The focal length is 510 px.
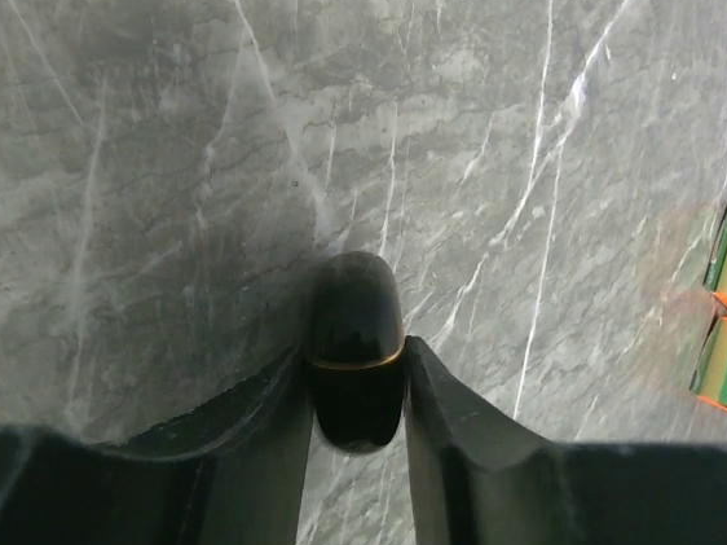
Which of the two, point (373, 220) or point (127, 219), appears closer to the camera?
point (127, 219)

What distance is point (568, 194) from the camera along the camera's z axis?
230 millimetres

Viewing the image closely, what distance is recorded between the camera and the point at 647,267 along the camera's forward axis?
300mm

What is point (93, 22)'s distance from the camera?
106 mm

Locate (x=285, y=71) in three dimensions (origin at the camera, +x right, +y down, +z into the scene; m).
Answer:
(-0.020, -0.052, 0.134)

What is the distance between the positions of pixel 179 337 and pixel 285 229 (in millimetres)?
40

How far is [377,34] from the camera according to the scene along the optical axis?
15.0 centimetres

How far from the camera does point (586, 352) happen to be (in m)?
0.27

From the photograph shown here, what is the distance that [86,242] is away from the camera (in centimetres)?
11.2

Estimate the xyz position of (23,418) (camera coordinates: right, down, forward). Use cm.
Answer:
(-7.4, 3.2, 11.0)

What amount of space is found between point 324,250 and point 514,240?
0.10m

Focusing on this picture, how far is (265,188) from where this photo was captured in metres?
0.14

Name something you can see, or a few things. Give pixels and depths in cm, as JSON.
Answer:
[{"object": "charging case", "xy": [352, 347], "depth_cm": 11.1}]

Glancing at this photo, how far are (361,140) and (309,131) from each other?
0.02 metres

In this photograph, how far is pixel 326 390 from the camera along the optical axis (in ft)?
0.37

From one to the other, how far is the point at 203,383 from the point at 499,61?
0.15 metres

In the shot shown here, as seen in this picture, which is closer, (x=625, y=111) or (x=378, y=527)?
(x=378, y=527)
